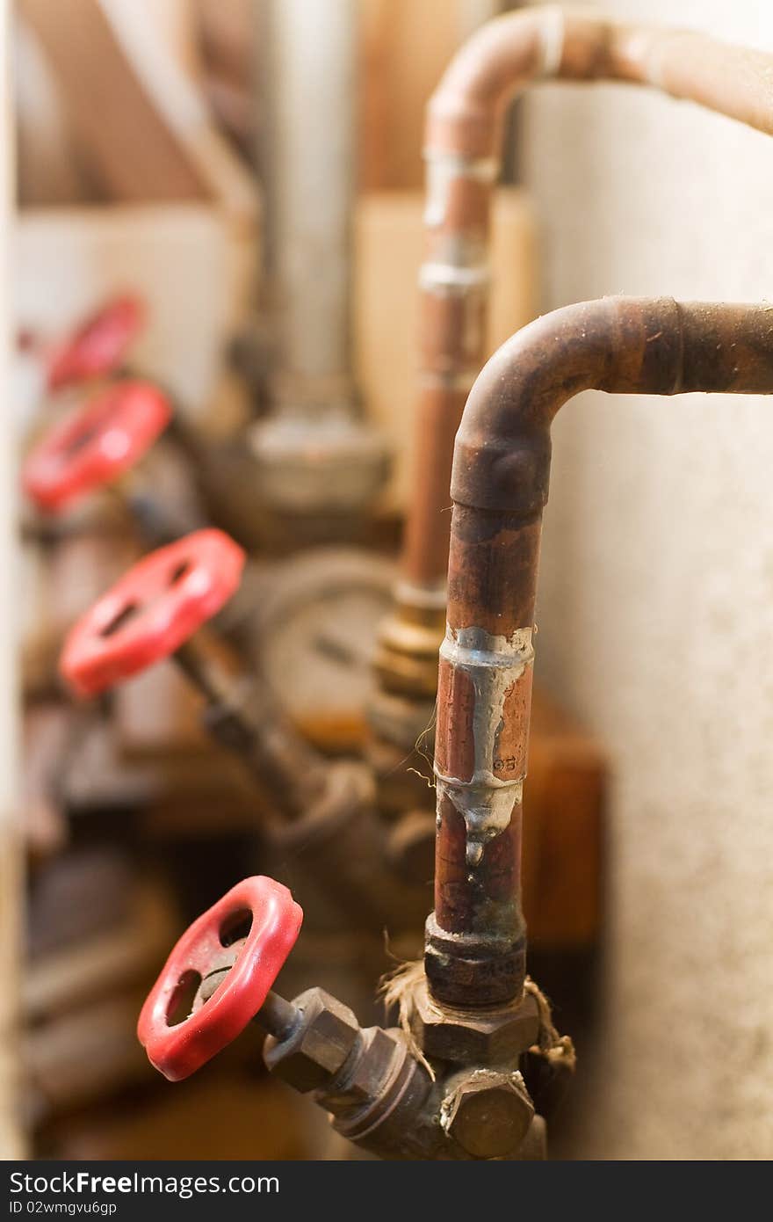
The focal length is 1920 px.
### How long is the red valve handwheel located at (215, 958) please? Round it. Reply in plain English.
That's around 5 cm.

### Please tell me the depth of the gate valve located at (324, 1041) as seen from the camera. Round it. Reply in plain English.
About 49 cm from the camera.

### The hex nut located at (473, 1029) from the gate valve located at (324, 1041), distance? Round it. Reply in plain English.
The distance is about 4 cm.

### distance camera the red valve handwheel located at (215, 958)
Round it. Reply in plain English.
About 48 cm from the camera.

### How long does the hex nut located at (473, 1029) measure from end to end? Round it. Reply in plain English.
About 3 cm, I think.

